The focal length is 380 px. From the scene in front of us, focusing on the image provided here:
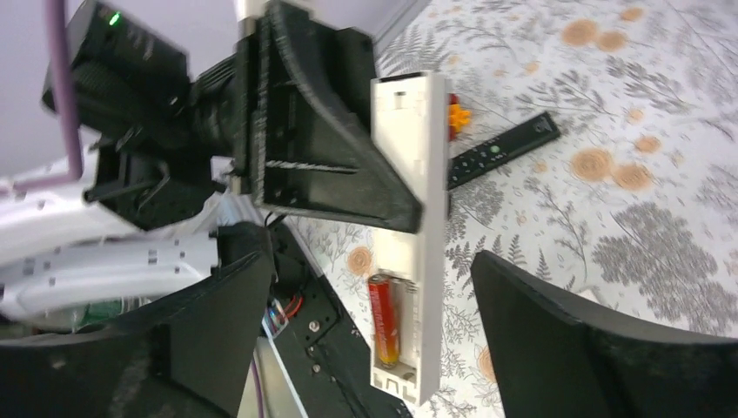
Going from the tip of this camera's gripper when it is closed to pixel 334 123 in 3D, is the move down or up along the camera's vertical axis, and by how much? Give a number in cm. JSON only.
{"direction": "up", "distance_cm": 5.9}

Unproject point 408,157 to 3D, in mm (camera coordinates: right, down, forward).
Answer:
(15, -24, 162)

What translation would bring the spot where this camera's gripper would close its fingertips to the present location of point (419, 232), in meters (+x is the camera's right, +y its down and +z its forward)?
(0.021, -0.010, 0.013)

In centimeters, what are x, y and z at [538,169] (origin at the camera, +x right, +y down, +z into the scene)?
(19.4, -5.1, 43.8)

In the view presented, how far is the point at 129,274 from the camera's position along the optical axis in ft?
1.276

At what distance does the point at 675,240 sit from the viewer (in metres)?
0.353

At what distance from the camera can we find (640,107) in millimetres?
405

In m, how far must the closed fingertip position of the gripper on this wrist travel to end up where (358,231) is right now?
0.387

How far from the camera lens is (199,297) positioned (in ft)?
0.315

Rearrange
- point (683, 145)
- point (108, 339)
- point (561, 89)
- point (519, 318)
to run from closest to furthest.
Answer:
point (108, 339)
point (519, 318)
point (683, 145)
point (561, 89)

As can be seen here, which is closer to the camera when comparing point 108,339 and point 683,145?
point 108,339

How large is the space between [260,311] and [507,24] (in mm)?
540

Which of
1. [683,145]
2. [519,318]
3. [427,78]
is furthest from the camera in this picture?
[683,145]

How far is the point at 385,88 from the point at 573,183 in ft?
1.080

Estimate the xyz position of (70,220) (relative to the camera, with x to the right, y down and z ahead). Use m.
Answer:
(-0.228, 0.006, 0.280)

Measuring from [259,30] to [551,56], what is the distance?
42.1cm

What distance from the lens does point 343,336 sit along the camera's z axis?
0.493 metres

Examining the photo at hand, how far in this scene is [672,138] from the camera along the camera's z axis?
0.381 metres

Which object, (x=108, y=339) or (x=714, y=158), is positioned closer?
(x=108, y=339)

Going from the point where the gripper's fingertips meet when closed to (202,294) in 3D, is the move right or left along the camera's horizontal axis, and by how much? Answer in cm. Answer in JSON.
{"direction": "left", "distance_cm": 4.4}

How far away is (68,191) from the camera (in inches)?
10.78

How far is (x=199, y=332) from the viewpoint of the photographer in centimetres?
9.1

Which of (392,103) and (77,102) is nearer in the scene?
(392,103)

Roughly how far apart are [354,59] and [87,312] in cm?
65.7

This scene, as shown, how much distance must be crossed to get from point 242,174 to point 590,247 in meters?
0.355

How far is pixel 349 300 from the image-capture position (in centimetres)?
50.7

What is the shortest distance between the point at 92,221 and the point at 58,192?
3.0 cm
